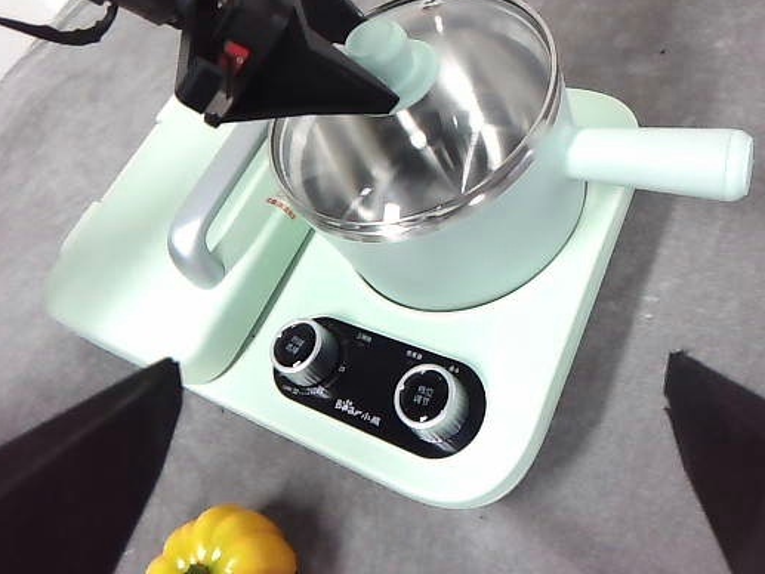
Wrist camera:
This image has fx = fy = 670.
Need the left-right offset of the chrome handle at (190, 252) wrt the fingertips. [m]
Answer:
0.135 meters to the left
By how much should the gripper move forward to bring its tips level with the chrome handle at (190, 252)? [m]
Answer:
0.247 meters
